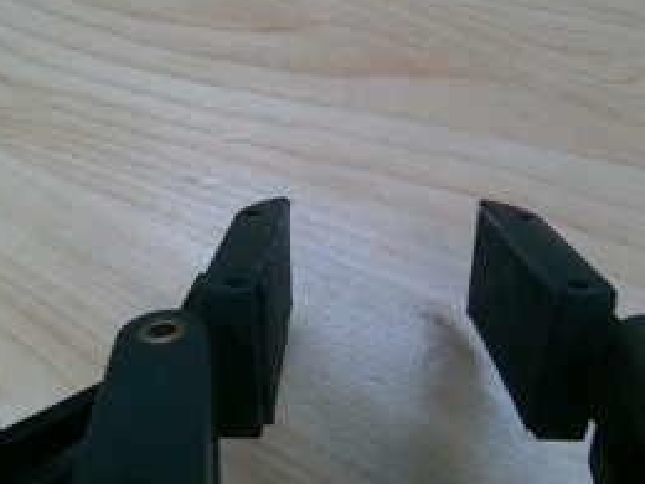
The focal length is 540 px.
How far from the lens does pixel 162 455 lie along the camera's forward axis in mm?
51

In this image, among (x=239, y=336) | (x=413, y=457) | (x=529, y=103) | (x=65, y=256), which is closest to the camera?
(x=239, y=336)

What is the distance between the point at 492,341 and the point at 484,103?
0.080 metres

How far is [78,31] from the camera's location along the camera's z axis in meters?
0.163

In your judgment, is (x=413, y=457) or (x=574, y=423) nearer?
(x=574, y=423)

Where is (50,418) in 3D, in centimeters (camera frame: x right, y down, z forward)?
(-3.2, 2.1, 6.5)

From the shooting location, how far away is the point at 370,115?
0.483ft

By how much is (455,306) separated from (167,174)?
7.6 centimetres

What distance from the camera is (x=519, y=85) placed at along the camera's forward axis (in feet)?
0.507

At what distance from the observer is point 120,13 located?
167 millimetres

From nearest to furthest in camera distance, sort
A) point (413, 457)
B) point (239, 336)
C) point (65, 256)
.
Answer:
point (239, 336) → point (413, 457) → point (65, 256)

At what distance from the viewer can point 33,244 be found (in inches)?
4.91

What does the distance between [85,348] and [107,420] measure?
0.064m

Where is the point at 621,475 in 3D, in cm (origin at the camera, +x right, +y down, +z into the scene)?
(3.6, 2.8, 6.4)

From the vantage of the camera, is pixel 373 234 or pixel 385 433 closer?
pixel 385 433

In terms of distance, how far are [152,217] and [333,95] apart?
60mm

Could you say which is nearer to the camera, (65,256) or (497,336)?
(497,336)

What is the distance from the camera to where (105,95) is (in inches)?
5.86

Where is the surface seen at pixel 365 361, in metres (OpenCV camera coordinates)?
(0.009, 0.024, 0.112)

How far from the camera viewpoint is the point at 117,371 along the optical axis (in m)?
0.062

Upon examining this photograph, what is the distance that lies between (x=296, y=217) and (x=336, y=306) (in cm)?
2.5

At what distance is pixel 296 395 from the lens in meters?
0.108

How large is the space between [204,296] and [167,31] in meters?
0.121
